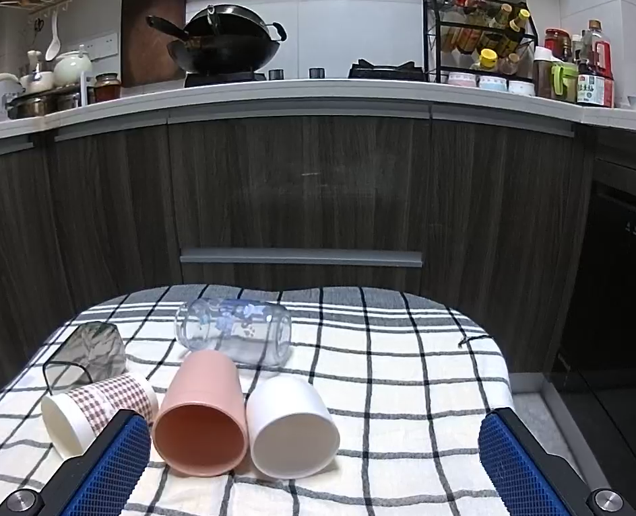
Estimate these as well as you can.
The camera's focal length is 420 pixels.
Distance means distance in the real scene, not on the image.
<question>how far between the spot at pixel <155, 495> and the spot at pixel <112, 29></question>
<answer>64.0 inches.</answer>
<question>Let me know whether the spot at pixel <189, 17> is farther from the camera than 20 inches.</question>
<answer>Yes.</answer>
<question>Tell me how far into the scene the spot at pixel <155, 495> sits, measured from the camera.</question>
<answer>10.4 inches.</answer>
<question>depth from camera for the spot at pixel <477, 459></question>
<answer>11.8 inches.</answer>
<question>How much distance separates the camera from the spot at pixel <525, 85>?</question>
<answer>40.4 inches.</answer>
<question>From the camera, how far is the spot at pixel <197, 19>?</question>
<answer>36.3 inches.</answer>
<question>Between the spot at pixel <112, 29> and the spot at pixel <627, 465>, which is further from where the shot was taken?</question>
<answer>The spot at pixel <112, 29>.</answer>
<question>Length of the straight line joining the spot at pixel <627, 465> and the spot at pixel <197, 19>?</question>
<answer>55.7 inches.</answer>
